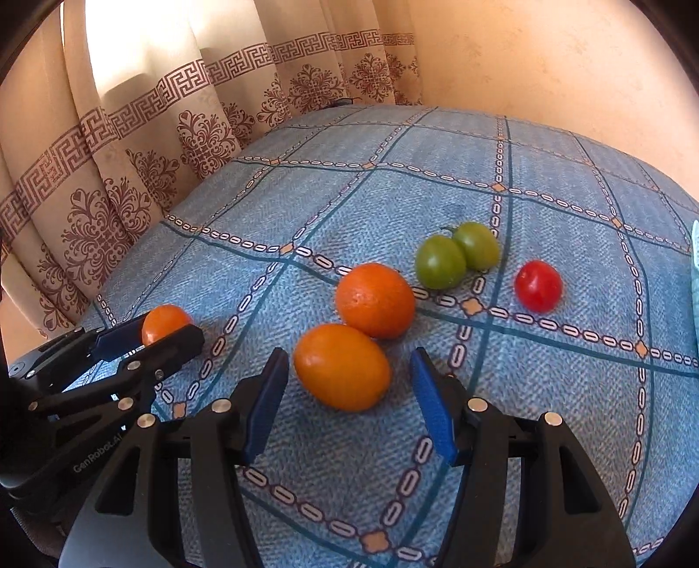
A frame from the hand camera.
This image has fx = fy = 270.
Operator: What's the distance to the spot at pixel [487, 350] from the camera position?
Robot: roughly 0.119 meters
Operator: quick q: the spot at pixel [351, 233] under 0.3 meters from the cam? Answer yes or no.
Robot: yes
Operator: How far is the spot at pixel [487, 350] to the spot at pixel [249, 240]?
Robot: roughly 0.192 meters
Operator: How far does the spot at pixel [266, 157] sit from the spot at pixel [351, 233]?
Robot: roughly 0.215 meters
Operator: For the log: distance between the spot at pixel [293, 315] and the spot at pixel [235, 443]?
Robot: roughly 0.094 meters
